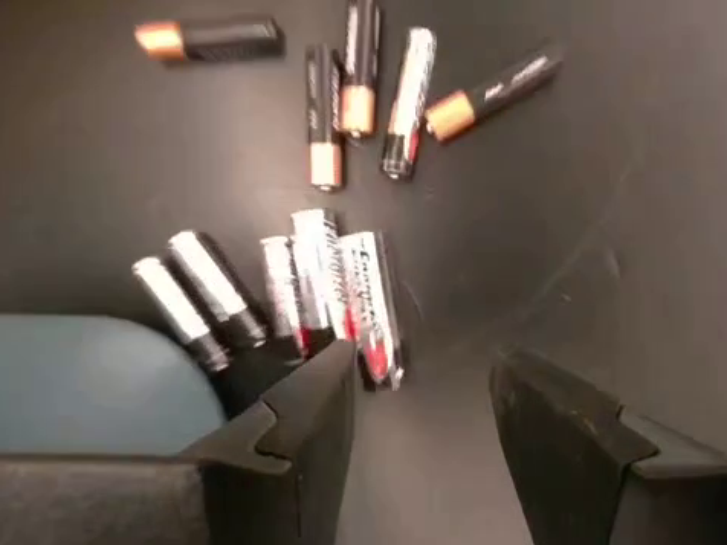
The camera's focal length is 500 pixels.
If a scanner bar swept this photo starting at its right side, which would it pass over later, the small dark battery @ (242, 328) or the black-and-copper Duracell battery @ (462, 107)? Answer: the small dark battery
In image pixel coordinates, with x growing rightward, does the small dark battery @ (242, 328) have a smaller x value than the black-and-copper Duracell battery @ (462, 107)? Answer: yes
